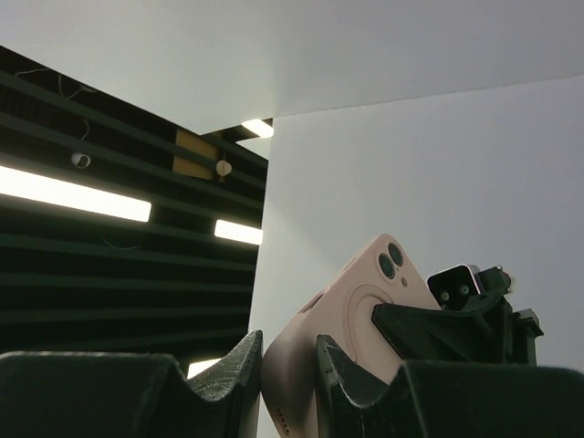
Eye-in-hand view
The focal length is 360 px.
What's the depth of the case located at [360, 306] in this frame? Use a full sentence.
The depth of the case located at [360, 306] is 180 mm.
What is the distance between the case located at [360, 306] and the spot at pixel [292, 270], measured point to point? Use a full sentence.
The Euclidean distance from the case located at [360, 306] to the spot at pixel [292, 270] measures 603 mm.
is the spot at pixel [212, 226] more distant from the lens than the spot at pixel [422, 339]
yes
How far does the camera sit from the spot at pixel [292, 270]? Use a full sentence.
The distance between the camera and the spot at pixel [292, 270] comes out to 778 mm.
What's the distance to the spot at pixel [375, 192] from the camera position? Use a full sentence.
The camera sees the spot at pixel [375, 192] at a depth of 705 mm.
